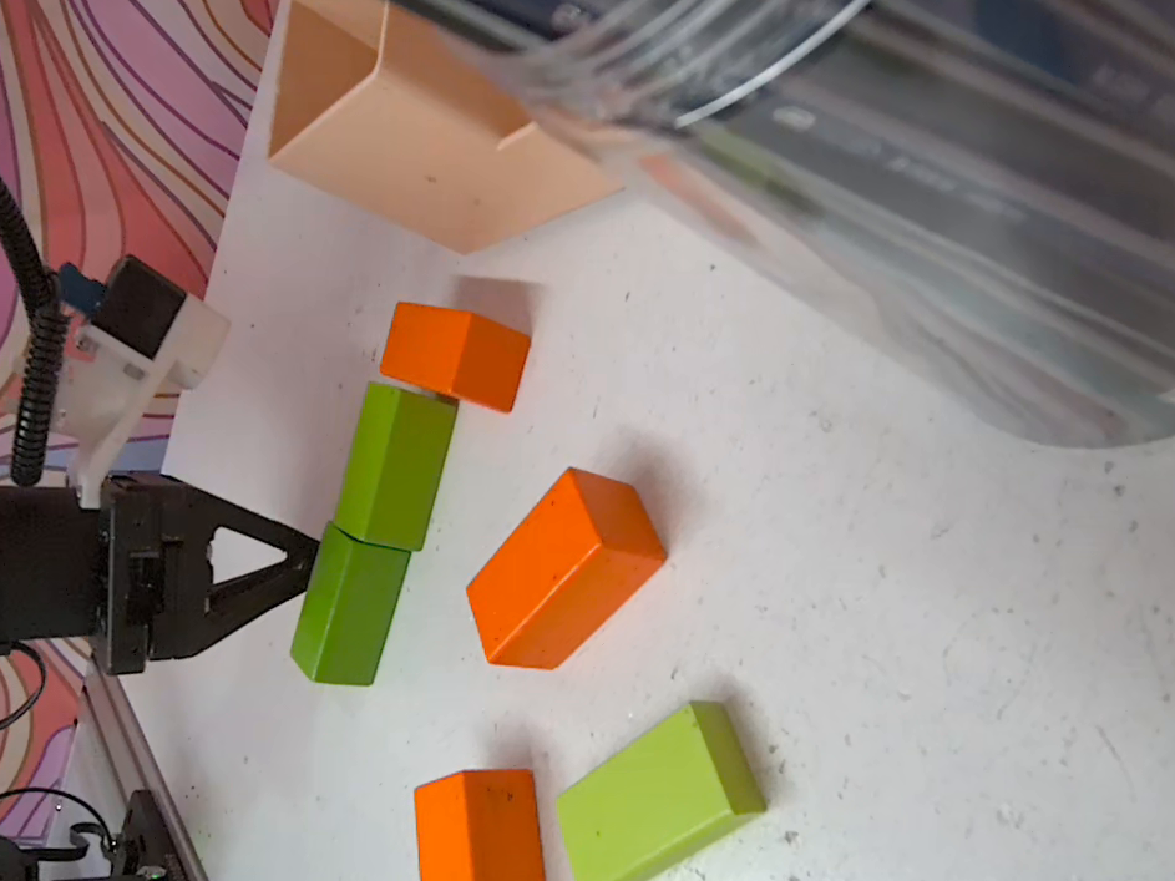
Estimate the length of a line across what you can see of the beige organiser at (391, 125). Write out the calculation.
Physical span ≈ 12.3 cm
Edges: (279, 58), (574, 208)
Span in the image = sqrt((574 - 279)^2 + (208 - 58)^2) = 331 px
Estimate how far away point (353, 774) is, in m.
0.375
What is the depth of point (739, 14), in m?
0.076
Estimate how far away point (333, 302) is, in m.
0.472
